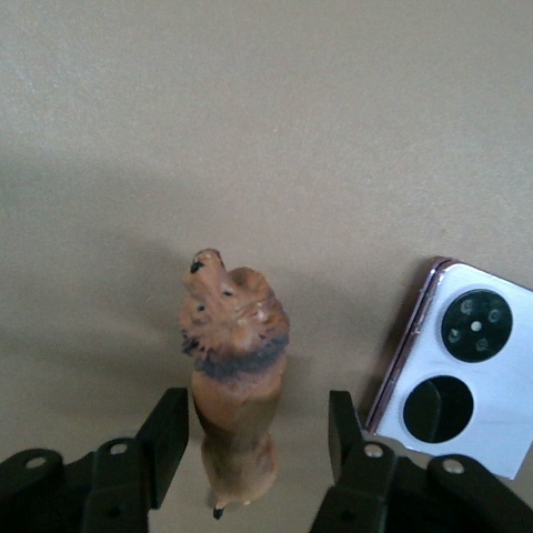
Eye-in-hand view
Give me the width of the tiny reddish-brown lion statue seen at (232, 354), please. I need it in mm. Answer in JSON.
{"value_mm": 28}
